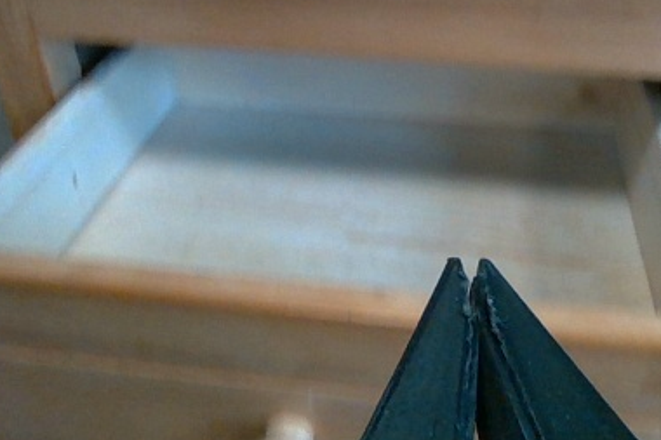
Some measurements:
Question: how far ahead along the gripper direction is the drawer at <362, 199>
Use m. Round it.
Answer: 0.28 m or so.

